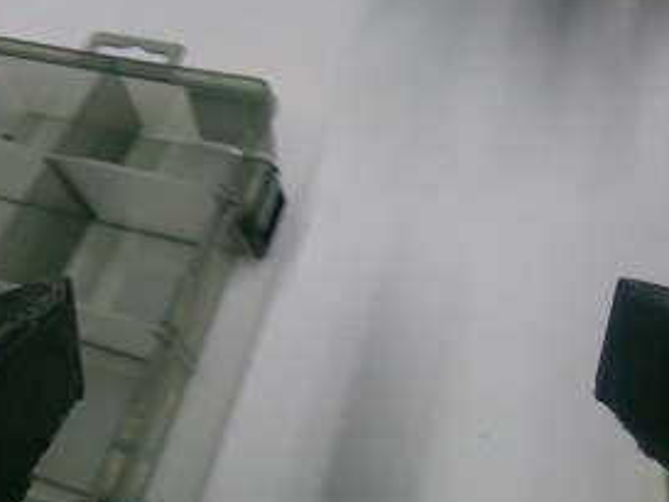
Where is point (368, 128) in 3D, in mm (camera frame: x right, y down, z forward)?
(15, -54, 238)

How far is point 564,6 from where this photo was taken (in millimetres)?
277

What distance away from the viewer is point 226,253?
0.182 metres

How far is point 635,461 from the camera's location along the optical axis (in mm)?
174

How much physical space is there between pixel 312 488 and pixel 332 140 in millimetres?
141

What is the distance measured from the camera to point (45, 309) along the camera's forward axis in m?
0.073

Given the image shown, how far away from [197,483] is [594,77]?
0.790ft

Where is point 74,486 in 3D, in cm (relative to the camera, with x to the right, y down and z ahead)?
(-8.3, 7.5, 16.2)

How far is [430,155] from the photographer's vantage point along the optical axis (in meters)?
0.231

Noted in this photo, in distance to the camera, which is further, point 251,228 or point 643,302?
point 251,228

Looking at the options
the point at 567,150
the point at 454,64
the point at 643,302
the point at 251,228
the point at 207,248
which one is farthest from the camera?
the point at 454,64

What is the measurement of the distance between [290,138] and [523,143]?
0.100 m

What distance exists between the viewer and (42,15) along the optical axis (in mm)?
276

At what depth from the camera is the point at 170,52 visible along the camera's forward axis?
211mm

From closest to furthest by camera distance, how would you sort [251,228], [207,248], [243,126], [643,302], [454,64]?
1. [643,302]
2. [207,248]
3. [251,228]
4. [243,126]
5. [454,64]

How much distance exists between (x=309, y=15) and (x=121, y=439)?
0.224m

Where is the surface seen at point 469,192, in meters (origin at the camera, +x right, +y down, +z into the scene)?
(0.054, -0.024, 0.222)

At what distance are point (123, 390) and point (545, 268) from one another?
160mm

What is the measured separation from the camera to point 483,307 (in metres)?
0.198

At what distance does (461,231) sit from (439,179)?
26 mm

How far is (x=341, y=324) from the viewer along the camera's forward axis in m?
0.193

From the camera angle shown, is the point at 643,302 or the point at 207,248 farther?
the point at 207,248

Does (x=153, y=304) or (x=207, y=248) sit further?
(x=153, y=304)
